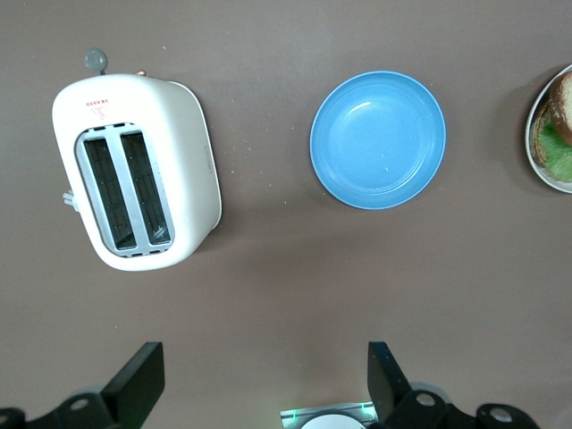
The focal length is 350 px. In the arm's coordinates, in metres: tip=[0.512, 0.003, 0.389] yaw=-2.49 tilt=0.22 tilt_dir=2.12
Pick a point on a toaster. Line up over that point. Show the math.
Toaster: pixel (134, 170)
Going straight down, the gripper lands at: (287, 180)
Gap right in the picture ≈ -0.170 m
Gap up in the picture ≈ 0.046 m
Picture right, in the arm's axes = (cos(yaw), sin(yaw)) = (cos(-2.49), sin(-2.49)) = (-0.795, -0.606)
Picture up, in the arm's axes = (-sin(yaw), cos(yaw)) = (0.606, -0.795)
Move = gap right * picture right + gap up * picture up = -0.170 * (-0.795, -0.606) + 0.046 * (0.606, -0.795) = (0.163, 0.066) m
Goal = tip + move = (0.512, 0.003) + (0.163, 0.066) = (0.675, 0.069) m
Distance to move = sqrt(0.163^2 + 0.066^2) = 0.176 m
Lined up to begin with (within 0.02 m)? 0.176 >= 0.02, so no
